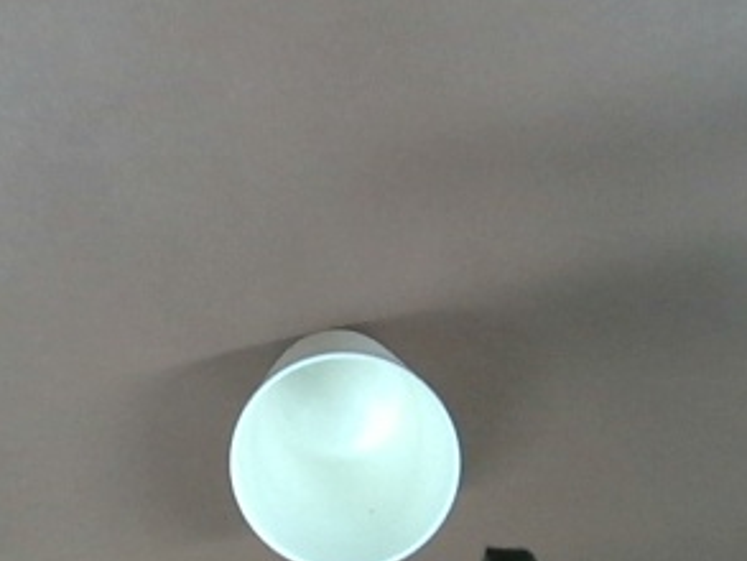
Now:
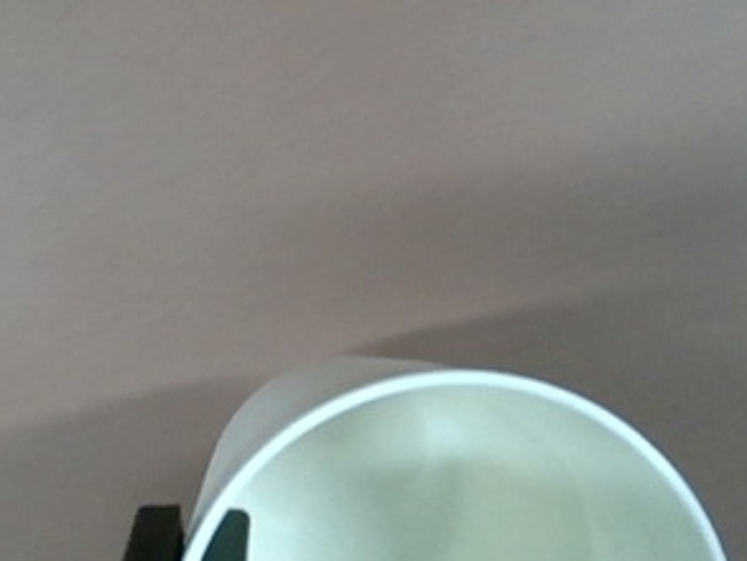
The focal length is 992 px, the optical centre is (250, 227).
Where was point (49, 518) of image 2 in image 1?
[192, 345]
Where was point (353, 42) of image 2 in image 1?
[378, 58]
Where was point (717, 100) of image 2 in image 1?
[600, 94]
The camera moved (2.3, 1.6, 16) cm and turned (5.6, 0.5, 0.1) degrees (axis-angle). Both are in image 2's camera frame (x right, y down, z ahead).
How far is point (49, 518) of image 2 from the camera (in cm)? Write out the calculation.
Match in image 1: (192, 345)
Lens distortion: small
With the camera's turn undone = (192, 345) rotated by (-5.6, -0.5, -0.1) degrees = (183, 445)
Parallax in x = 183 - 49 = 134 px
Pixels from centre = 183 - 250 = -67 px
Depth = (focal length · move right - pixels from centre · move ahead) / parallax = (992 · 2.3 - (-67) · 16) / 134 = (2281.6 - (-1072)) / 134 = 3353.6 / 134 = 25.0 cm
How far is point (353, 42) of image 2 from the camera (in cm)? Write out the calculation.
Match in image 1: (378, 58)
Lens distortion: small
With the camera's turn undone = (378, 58) rotated by (-5.6, -0.5, -0.1) degrees = (368, 156)
Parallax in y = 156 - 42 = 114 px
Pixels from centre = 156 - 227 = -71 px
Depth = (focal length · move down - pixels from centre · move ahead) / parallax = (992 · 1.6 - (-71) · 16) / 114 = (1587.2 - (-1136)) / 114 = 2723.2 / 114 = 23.9 cm
